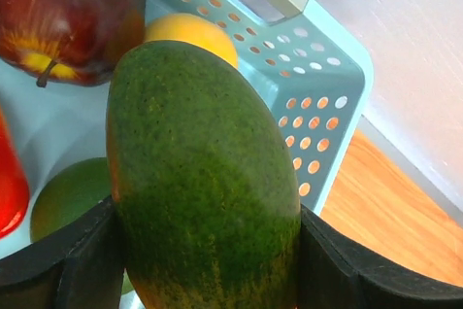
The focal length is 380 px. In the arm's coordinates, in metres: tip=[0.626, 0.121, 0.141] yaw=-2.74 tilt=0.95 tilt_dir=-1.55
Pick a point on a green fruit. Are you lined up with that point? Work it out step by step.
Green fruit: pixel (205, 195)
Where the gripper would land if lowered vertically: (210, 208)
Offset right in the image ≈ -0.024 m
Offset up in the image ≈ 0.010 m
Image right, in the arm's axes = (cos(yaw), sin(yaw)) = (cos(-2.74), sin(-2.74)) = (-0.920, -0.391)
Image up, in the arm's axes = (-sin(yaw), cos(yaw)) = (0.391, -0.920)
Move = offset right × image right + offset up × image up = -0.024 × (-0.920, -0.391) + 0.010 × (0.391, -0.920) = (0.026, 0.000) m
New position = tip + move = (0.626, 0.121) + (0.026, 0.000) = (0.652, 0.121) m
Length of the move = √(0.026² + 0.000²) = 0.026 m
Lined up (within 0.02 m)? 0.026 ≥ 0.02, so no
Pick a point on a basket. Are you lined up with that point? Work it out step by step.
Basket: pixel (307, 67)
Where the gripper would land if lowered vertically: (210, 208)
Offset right in the image ≈ 0.100 m
Offset up in the image ≈ 0.080 m
Image right, in the arm's axes = (cos(yaw), sin(yaw)) = (cos(-2.74), sin(-2.74)) = (-0.920, -0.391)
Image up, in the arm's axes = (-sin(yaw), cos(yaw)) = (0.391, -0.920)
Move = offset right × image right + offset up × image up = 0.100 × (-0.920, -0.391) + 0.080 × (0.391, -0.920) = (-0.061, -0.113) m
New position = tip + move = (0.626, 0.121) + (-0.061, -0.113) = (0.565, 0.008) m
Length of the move = √((-0.061)² + (-0.113)²) = 0.128 m
Lined up (within 0.02 m)? 0.128 ≥ 0.02, so no
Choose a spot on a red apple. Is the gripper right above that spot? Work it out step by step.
Red apple: pixel (63, 7)
Where the gripper would land if lowered vertically: (210, 208)
Offset right in the image ≈ -0.052 m
Offset up in the image ≈ 0.083 m
Image right, in the arm's axes = (cos(yaw), sin(yaw)) = (cos(-2.74), sin(-2.74)) = (-0.920, -0.391)
Image up, in the arm's axes = (-sin(yaw), cos(yaw)) = (0.391, -0.920)
Move = offset right × image right + offset up × image up = -0.052 × (-0.920, -0.391) + 0.083 × (0.391, -0.920) = (0.080, -0.056) m
New position = tip + move = (0.626, 0.121) + (0.080, -0.056) = (0.706, 0.065) m
Length of the move = √(0.080² + (-0.056)²) = 0.098 m
Lined up (within 0.02 m)? 0.098 ≥ 0.02, so no
